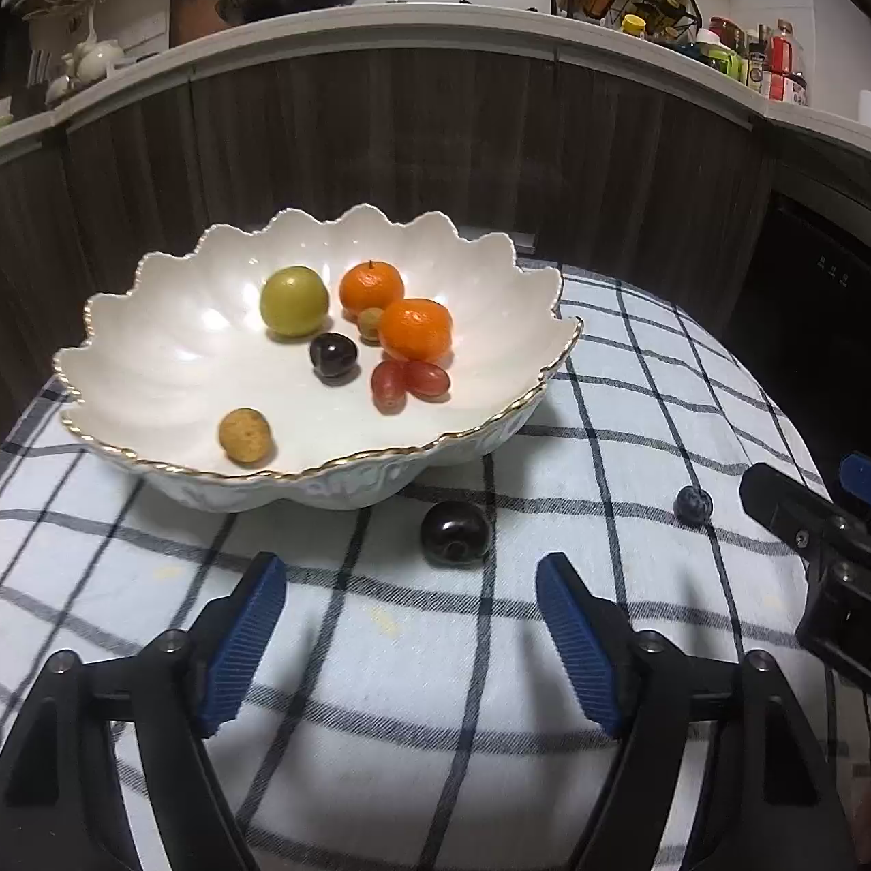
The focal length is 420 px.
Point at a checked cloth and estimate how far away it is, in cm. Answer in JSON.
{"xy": [347, 769], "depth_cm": 11.0}
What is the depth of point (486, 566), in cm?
16.9
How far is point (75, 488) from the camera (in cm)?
18.5
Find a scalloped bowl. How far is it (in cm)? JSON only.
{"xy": [95, 306], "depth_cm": 19.4}
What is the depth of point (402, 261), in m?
0.30
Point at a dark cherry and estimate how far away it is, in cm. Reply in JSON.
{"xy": [454, 532], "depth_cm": 15.9}
